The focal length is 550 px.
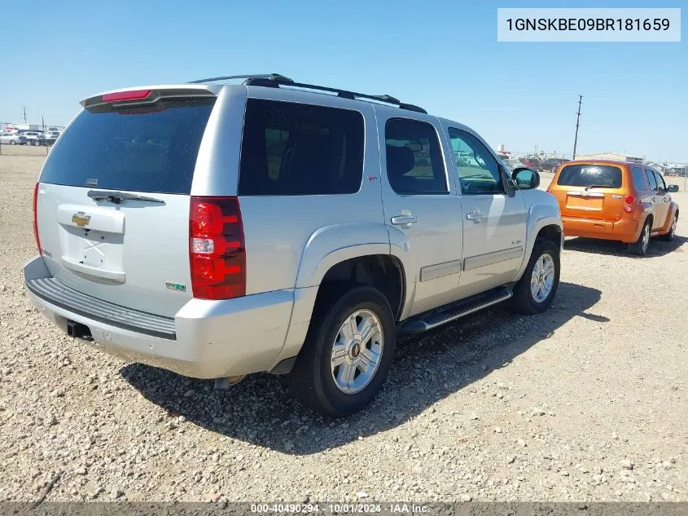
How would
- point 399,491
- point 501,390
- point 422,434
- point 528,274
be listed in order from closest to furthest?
1. point 399,491
2. point 422,434
3. point 501,390
4. point 528,274

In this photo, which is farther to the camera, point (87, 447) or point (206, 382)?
point (206, 382)

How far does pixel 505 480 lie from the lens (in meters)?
2.96

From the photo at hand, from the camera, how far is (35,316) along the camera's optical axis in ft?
16.4

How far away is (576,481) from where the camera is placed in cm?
297

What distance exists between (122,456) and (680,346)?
4.82 metres

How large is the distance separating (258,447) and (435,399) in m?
1.32

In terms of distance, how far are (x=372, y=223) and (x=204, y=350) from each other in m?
1.37

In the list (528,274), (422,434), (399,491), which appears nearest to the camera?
(399,491)

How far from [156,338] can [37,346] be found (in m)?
2.19

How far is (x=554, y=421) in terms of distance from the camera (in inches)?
141

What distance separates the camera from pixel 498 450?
3.25 metres

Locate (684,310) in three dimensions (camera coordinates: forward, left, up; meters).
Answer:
(6.38, -3.95, -0.61)

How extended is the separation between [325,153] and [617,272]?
266 inches

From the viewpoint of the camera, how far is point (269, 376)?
4.14 metres

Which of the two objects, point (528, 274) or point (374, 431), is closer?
point (374, 431)

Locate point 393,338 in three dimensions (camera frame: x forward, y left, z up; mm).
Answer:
(3828, -346, -562)

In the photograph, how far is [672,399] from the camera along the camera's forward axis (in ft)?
13.0

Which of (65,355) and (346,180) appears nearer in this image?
(346,180)

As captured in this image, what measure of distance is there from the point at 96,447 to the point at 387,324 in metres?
1.92

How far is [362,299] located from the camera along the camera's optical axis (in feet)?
11.4

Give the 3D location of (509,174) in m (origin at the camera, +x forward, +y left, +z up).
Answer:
(5.22, -1.57, 0.80)

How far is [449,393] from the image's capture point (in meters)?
3.97
